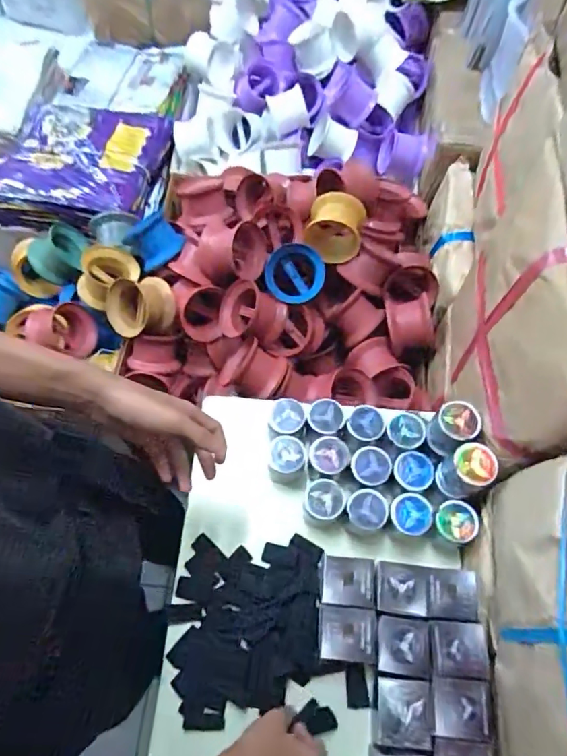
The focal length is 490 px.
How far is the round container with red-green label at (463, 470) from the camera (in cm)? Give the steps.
Endpoints: (441, 492), (492, 452)
Actual size ≈ 8.7 cm
Apparent size = √((492 - 441)² + (492 - 452)²) = 65 px
Distance = focal length · actual size / apparent size = 490 · 8.7 / 65 = 65.6 cm
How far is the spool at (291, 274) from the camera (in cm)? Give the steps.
Endpoints: (294, 242), (294, 305)
Actual size ≈ 11.9 cm
Apparent size = 305 - 242 = 63 px
Distance = focal length · actual size / apparent size = 490 · 11.9 / 63 = 92.6 cm
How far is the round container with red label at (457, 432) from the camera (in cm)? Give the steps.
Endpoints: (449, 401), (448, 455)
Actual size ≈ 7.4 cm
Apparent size = √((449 - 448)² + (455 - 401)²) = 54 px
Distance = focal length · actual size / apparent size = 490 · 7.4 / 54 = 67.1 cm
